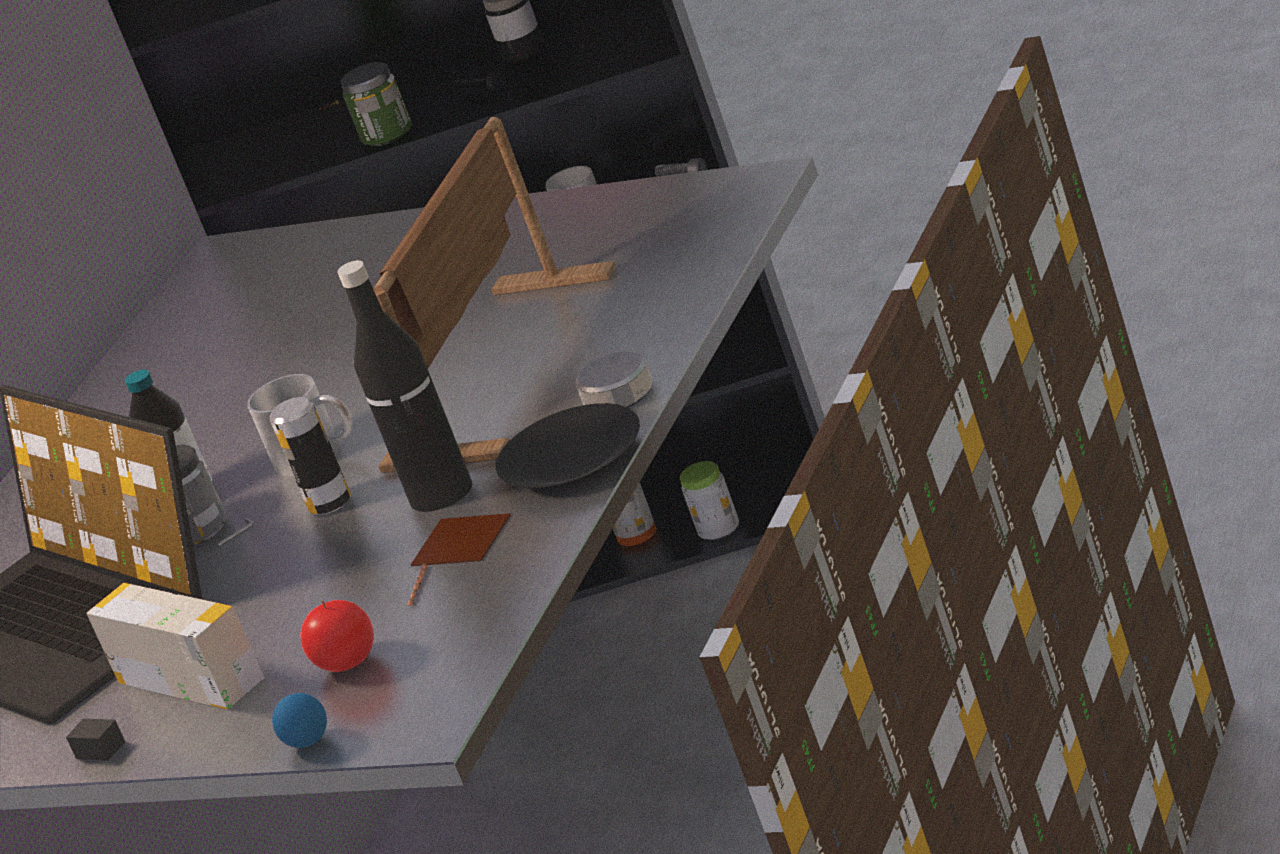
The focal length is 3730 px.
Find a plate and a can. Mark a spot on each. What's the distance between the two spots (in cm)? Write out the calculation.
Plate: at (567, 445), depth ≈ 424.7 cm
Can: at (310, 456), depth ≈ 425.5 cm
Gap in the image plane ≈ 29.4 cm
Depth gap = 425.5 − 424.7 = 0.8 cm
Total distance = √(gap in the image plane² + depth gap²) = √(29.4² + 0.8²) = 29.4 cm
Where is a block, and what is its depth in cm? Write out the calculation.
Location: (95, 739)
Edge pixels: (66, 738), (124, 740)
Size in the image = √((124 − 66)² + (740 − 738)²) = 58 px
True size ≈ 6.1 cm
Depth = focal length × true size / size in the image = 3730 × 6.1 / 58 = 392.3 cm
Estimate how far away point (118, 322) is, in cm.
491.3
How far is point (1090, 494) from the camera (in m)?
4.539
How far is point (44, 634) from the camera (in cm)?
423.6
